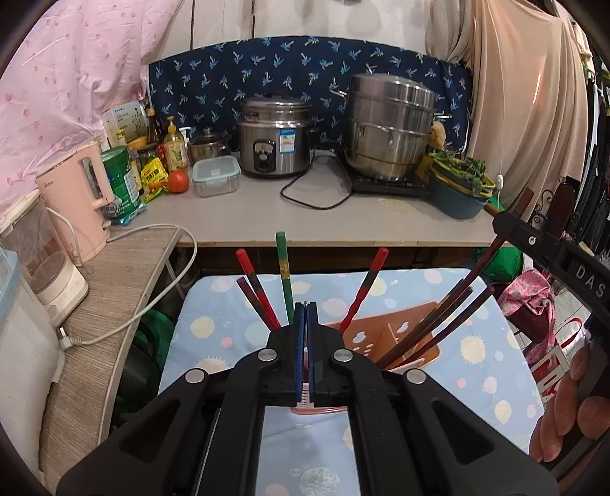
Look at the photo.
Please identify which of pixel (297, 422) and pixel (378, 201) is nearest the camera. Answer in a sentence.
Pixel (297, 422) sits closer.
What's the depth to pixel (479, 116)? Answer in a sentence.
The depth is 694 millimeters.
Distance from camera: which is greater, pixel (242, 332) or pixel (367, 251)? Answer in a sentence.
Pixel (367, 251) is further.
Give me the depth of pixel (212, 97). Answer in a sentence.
Pixel (212, 97) sits about 777 millimeters away.
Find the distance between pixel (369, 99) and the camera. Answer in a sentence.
It's about 536 millimeters away.
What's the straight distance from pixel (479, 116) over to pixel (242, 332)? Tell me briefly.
roughly 1167 millimeters
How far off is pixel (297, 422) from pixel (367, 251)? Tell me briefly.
Just about 424 millimeters.
